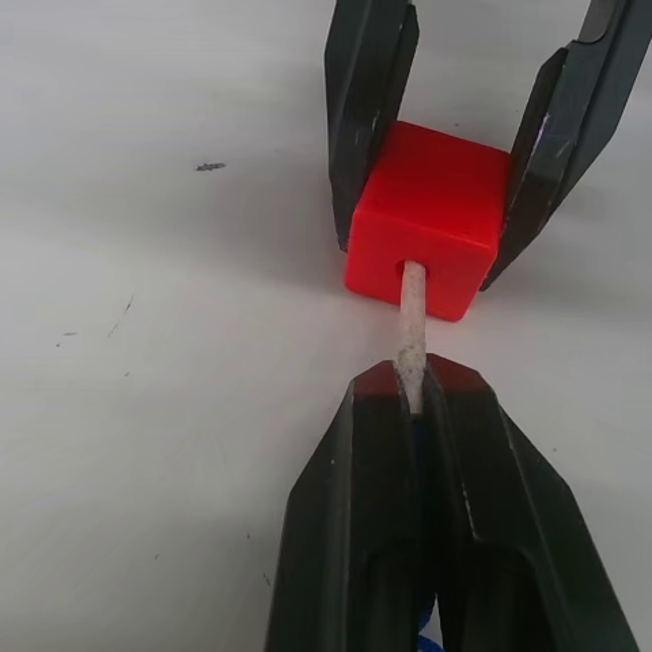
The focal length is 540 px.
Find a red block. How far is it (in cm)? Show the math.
Position in the image: (428, 222)
Edges: (359, 200), (499, 243)
Size in the image = sqrt((499 - 359)^2 + (243 - 200)^2) = 146 px
Physical size ≈ 2.8 cm
Distance = focal length * physical size / size in the image = 540 * 2.8 / 146 = 10.4 cm
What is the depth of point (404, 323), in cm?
10.2
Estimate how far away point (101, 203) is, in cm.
13.1
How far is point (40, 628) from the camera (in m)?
0.083
